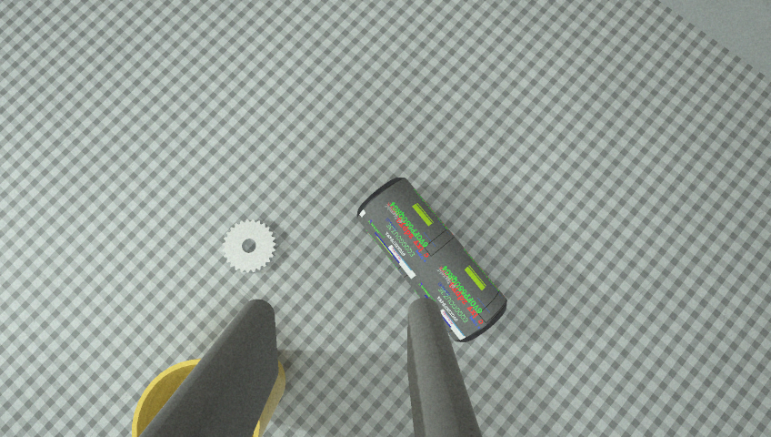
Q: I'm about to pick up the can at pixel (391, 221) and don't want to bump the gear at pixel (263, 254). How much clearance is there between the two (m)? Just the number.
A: 0.077
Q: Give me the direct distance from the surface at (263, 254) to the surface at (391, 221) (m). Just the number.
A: 0.123
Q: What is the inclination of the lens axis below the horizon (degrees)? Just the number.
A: 81
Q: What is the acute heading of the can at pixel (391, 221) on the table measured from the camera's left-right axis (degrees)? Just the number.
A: 51
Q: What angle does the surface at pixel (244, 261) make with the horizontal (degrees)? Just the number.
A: 0
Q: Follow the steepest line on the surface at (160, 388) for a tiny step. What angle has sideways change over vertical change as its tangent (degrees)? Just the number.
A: 7
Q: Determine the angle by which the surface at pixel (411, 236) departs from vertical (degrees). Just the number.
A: 83
